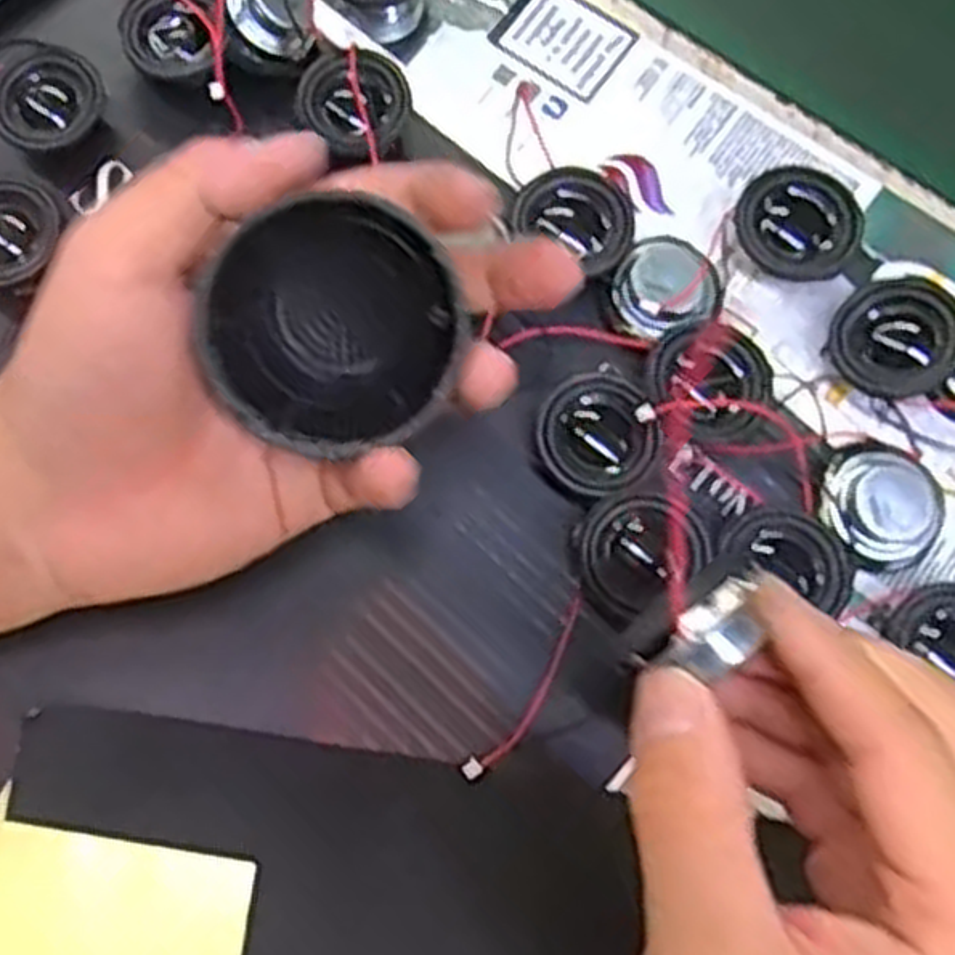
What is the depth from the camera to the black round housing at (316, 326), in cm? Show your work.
Edges: (191, 326), (471, 326)
True size parallel to the image plane ≈ 6.7 cm
Size in the image = 471 − 191 = 280 px
Focal length ≈ 1180 px
Distance = focal length × true size / size in the image = 1180 × 6.7 / 280 = 28.2 cm
